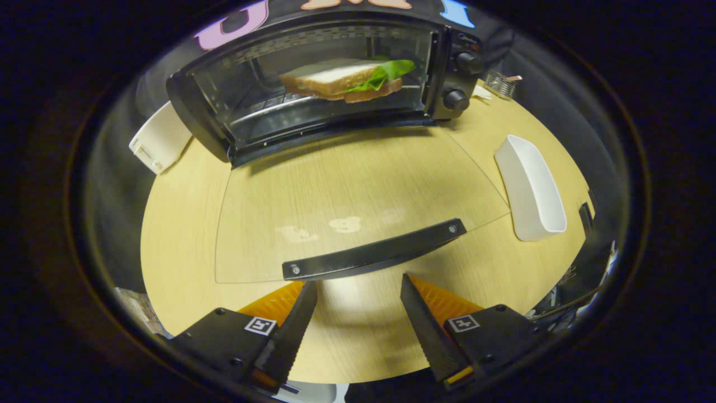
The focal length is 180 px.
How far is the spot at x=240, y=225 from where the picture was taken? 17.2 cm
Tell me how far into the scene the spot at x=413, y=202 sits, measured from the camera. 17.8 cm
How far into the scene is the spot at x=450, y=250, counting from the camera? 15.3 cm
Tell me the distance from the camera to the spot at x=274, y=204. 18.3 cm
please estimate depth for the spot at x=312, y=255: 15.6 cm
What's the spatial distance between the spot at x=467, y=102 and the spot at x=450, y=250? 21.0 cm
